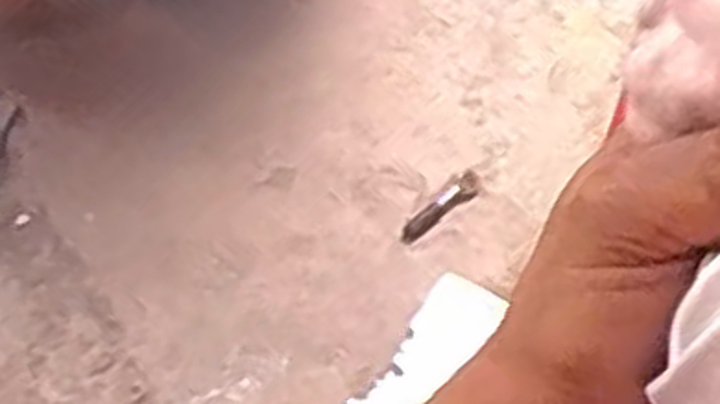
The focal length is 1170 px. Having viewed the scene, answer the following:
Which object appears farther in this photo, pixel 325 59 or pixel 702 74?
pixel 325 59

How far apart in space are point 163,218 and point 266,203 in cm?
13.2

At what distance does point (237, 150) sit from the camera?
1.523 metres

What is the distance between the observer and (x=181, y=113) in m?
1.568

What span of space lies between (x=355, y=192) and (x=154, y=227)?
0.883 feet

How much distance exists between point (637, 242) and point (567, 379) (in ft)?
0.127

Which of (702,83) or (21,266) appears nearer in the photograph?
(702,83)

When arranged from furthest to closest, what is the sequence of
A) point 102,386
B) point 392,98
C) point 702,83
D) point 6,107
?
point 392,98, point 6,107, point 102,386, point 702,83

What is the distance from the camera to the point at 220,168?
4.902ft

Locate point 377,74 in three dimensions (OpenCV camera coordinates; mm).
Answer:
(25, -184, 1694)

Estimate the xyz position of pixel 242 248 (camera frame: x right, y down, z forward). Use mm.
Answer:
(-141, 55, 1404)

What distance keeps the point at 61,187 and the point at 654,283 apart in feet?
4.075

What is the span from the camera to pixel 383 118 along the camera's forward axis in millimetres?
1634

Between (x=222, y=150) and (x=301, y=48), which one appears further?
(x=301, y=48)

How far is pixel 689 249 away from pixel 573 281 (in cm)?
2.8

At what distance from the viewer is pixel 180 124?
5.091 ft

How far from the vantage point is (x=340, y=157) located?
1.553 meters

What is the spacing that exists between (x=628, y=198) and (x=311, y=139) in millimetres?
1304

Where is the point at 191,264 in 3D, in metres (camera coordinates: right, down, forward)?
(-0.199, 0.074, 1.372)

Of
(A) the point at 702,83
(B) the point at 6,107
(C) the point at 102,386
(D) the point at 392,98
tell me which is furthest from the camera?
(D) the point at 392,98

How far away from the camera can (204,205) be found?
1.440 meters

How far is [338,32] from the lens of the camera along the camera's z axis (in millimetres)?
1765

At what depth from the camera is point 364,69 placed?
170.0 centimetres
